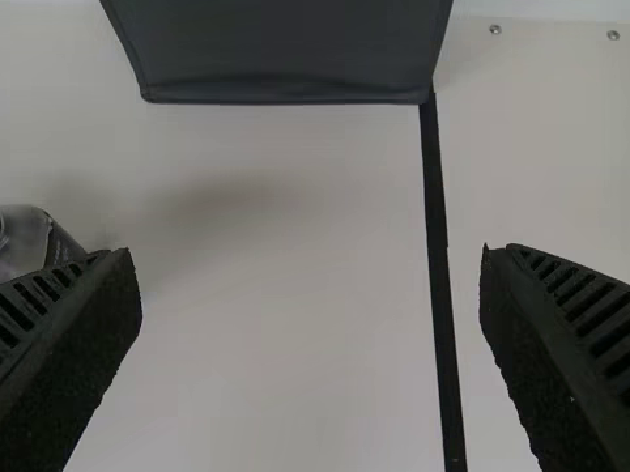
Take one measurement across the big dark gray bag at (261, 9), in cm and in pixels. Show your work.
Real size ~ 28.6 cm
Edges: (105, 9), (448, 9)
Apparent size = 448 - 105 = 343 px
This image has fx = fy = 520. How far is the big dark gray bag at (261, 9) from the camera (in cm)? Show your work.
Depth = focal length * real size / apparent size = 520 * 28.6 / 343 = 43.4 cm
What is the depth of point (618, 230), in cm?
48.9
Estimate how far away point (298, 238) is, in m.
0.469
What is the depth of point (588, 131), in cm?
53.7
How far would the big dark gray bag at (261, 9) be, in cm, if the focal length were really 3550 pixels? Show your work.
Depth = focal length * real size / apparent size = 3550 * 28.6 / 343 = 296.0 cm
